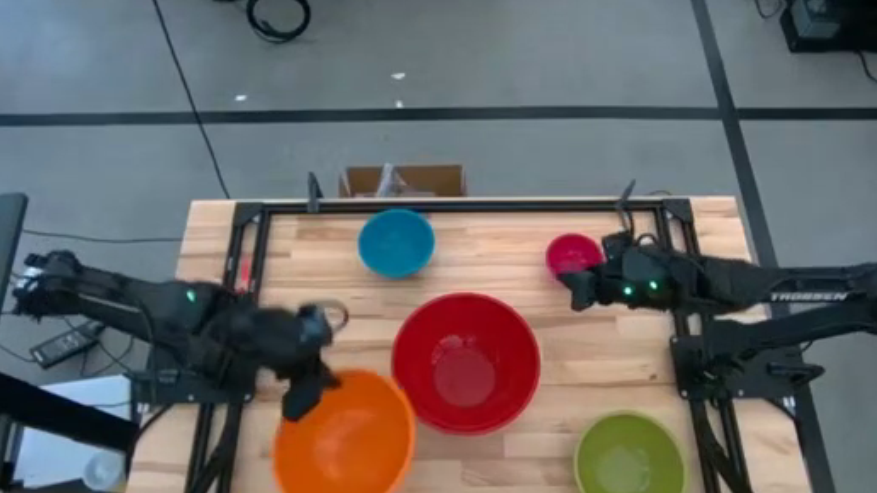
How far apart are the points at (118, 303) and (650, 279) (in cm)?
68.0
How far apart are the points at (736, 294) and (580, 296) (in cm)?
20.4
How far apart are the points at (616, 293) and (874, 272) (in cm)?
32.4
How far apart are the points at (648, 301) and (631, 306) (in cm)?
2.9
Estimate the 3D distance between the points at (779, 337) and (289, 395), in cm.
74.2
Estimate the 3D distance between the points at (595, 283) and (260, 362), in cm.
48.8
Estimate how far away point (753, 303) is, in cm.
73.8
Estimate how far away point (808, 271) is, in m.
0.718
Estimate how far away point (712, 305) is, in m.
0.727
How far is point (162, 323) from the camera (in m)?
0.674
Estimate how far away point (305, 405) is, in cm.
72.0
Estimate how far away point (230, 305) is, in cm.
68.9
